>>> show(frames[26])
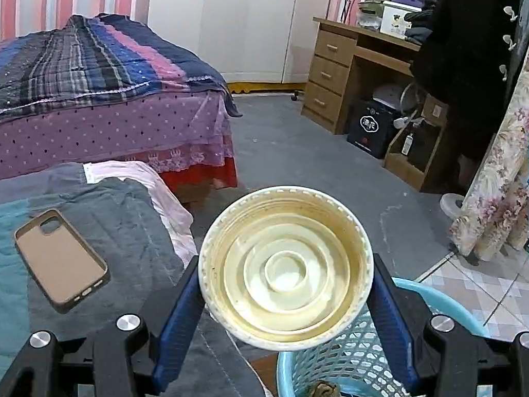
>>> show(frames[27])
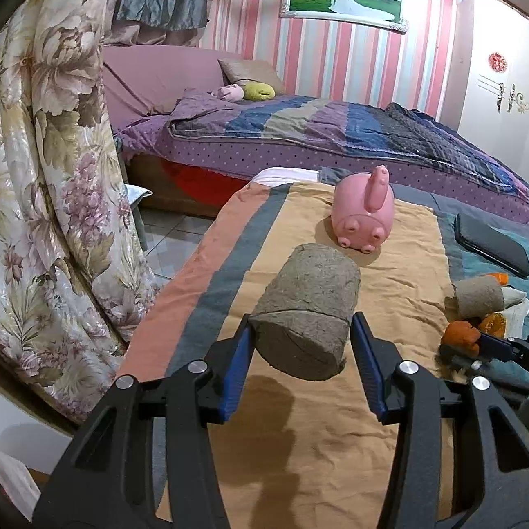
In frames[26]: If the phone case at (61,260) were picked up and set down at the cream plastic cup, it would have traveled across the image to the right.
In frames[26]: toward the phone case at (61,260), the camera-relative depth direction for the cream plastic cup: farther
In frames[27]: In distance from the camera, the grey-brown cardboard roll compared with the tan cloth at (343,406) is closer.
